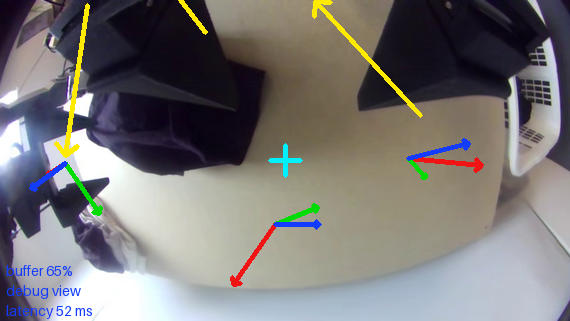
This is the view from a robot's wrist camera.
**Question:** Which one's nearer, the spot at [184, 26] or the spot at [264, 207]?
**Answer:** the spot at [184, 26]

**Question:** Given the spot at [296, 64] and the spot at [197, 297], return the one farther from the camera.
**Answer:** the spot at [197, 297]

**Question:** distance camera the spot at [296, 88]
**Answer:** 275 mm

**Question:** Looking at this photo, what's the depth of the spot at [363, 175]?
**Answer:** 305 mm

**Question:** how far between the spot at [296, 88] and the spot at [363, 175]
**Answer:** 164 mm

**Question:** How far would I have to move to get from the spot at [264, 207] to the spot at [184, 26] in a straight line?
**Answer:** 317 mm

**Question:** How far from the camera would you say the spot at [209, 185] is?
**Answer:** 342 mm

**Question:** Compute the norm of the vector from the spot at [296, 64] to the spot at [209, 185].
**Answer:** 253 mm

